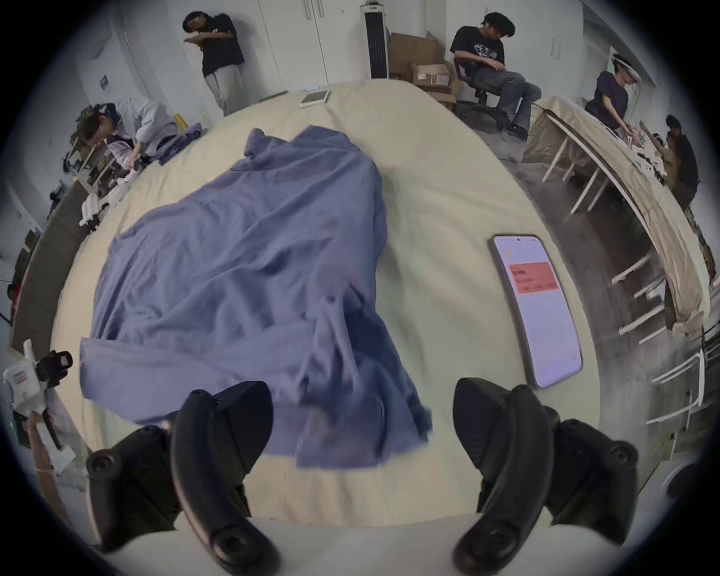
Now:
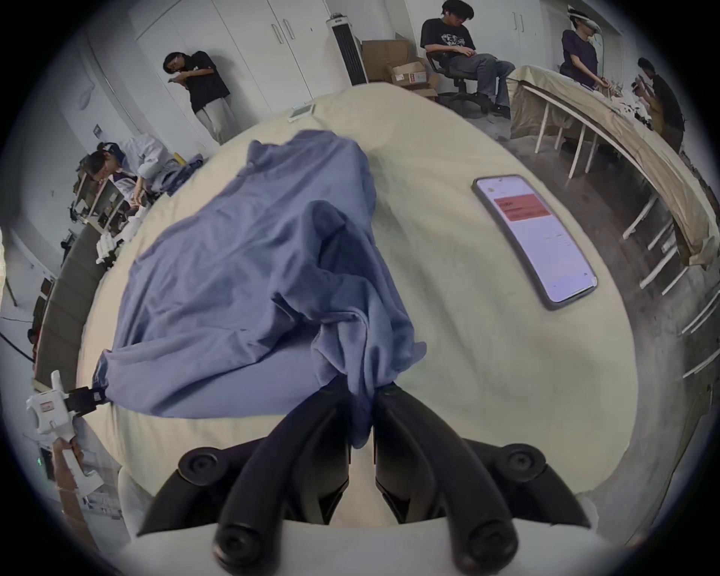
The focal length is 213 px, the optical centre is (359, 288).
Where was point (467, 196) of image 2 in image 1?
[481, 254]
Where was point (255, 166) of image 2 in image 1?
[253, 163]
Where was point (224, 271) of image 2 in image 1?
[207, 292]
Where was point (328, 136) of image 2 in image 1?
[341, 143]
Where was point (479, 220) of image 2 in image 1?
[489, 287]
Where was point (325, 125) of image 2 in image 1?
[338, 122]
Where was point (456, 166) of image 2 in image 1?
[476, 212]
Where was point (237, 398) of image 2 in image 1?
hidden
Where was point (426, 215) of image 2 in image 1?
[437, 272]
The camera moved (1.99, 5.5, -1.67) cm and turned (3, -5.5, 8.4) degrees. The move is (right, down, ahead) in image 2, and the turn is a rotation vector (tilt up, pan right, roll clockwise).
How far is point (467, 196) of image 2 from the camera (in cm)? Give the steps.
Same point in image 1: (481, 254)
Lens distortion: too large to triangulate
Depth ≈ 19.6 cm
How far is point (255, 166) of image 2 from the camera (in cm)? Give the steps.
Same point in image 1: (253, 163)
Lens distortion: too large to triangulate
Depth ≈ 27.5 cm
